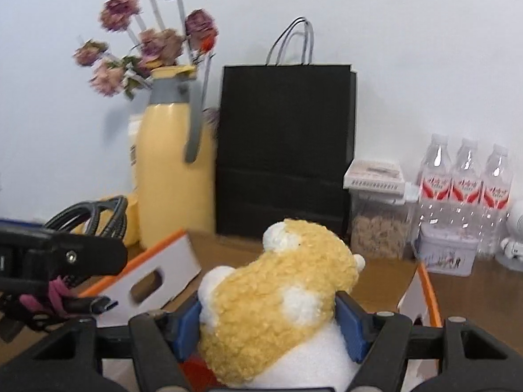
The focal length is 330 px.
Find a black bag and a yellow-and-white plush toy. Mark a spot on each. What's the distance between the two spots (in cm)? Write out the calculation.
Black bag: at (286, 124), depth: about 56.9 cm
Yellow-and-white plush toy: at (269, 327), depth: about 11.4 cm
Offset in the image plane: about 20.8 cm
Depth offset = 56.9 - 11.4 = 45.5 cm
Distance = sqrt(offset in the image plane^2 + depth offset^2) = sqrt(20.8^2 + 45.5^2) = 50.0 cm
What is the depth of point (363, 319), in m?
0.100
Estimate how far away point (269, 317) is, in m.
0.116
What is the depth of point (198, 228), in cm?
55.3
